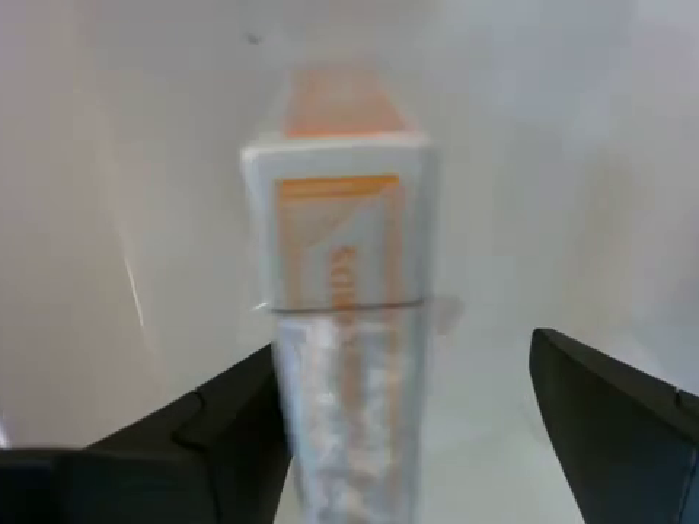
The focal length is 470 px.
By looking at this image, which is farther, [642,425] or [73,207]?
[73,207]

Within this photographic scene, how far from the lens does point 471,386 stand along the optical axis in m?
0.149

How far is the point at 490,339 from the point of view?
0.142m

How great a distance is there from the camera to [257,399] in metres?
0.075

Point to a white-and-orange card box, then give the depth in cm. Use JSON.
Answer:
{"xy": [342, 277], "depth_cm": 7.1}

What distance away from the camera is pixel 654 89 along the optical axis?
0.382ft

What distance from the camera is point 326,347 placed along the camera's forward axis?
0.245 feet

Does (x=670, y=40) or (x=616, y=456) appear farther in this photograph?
(x=670, y=40)

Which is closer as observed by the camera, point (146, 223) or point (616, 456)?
point (616, 456)

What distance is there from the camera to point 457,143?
0.118 meters

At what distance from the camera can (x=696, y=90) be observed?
117 millimetres

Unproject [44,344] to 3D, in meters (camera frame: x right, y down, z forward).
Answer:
(-0.087, 0.024, 0.140)

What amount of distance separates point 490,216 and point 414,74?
0.137 feet

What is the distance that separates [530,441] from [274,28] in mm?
150

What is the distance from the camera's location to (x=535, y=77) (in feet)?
0.371

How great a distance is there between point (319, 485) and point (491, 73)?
9.8cm

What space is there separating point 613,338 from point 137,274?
0.145 meters

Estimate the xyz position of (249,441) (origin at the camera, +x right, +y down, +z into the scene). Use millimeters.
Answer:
(-15, 27, 73)
